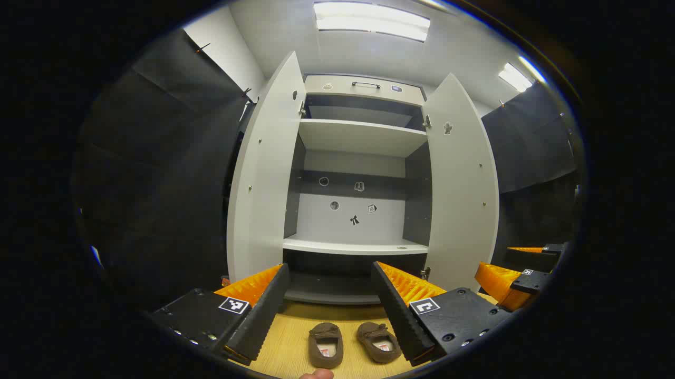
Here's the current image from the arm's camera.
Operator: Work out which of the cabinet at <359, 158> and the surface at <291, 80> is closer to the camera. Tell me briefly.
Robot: The surface at <291, 80> is closest.
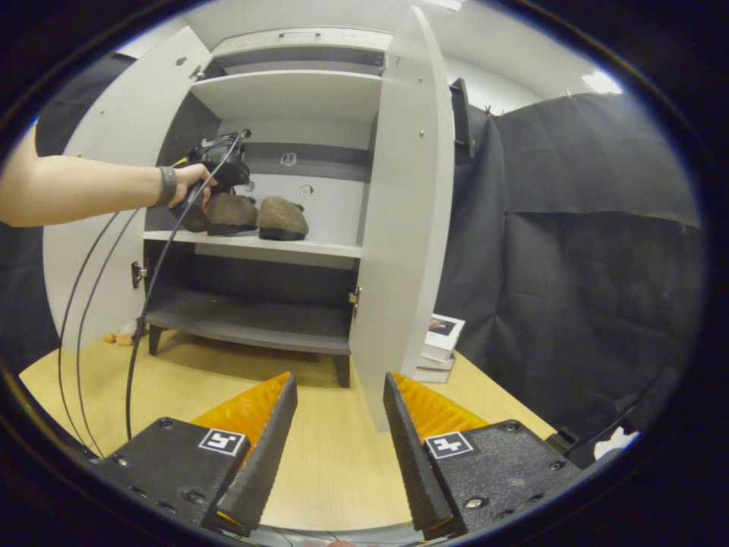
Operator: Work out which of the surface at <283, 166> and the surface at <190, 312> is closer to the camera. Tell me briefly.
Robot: The surface at <190, 312> is closest.
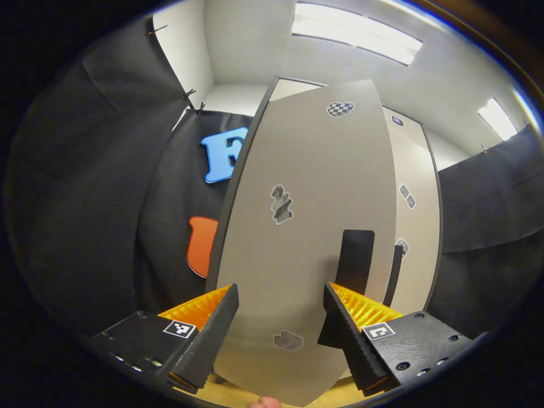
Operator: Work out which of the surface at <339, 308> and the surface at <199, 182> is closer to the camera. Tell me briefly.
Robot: The surface at <339, 308> is closest.
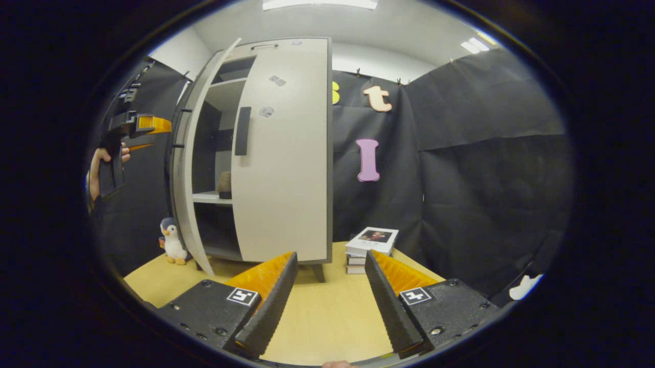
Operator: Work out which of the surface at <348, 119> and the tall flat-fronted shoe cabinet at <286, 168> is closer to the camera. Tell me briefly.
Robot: The tall flat-fronted shoe cabinet at <286, 168> is closest.
